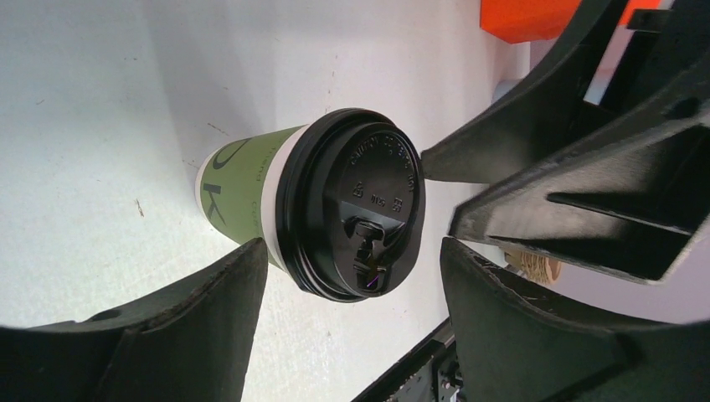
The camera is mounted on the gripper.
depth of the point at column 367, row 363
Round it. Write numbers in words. Thirty-seven centimetres
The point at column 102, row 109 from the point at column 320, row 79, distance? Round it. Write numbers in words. Fifteen centimetres
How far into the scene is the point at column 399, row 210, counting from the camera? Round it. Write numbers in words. Eighteen centimetres
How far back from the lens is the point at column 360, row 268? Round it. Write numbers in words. Fifteen centimetres
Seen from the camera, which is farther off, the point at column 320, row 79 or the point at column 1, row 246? The point at column 320, row 79
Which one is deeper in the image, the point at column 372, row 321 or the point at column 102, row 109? The point at column 372, row 321
